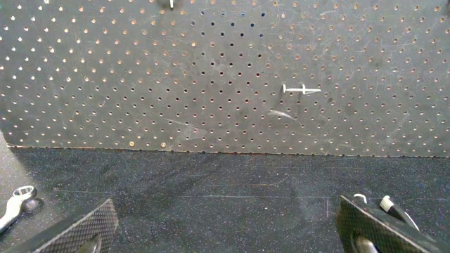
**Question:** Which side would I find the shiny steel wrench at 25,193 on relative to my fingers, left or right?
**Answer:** left

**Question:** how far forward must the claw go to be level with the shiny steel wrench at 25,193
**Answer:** Looks like 5.3 inches.

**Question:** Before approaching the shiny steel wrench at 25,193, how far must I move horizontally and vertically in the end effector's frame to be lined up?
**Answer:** It's 10.2 inches left and 5.2 inches down.

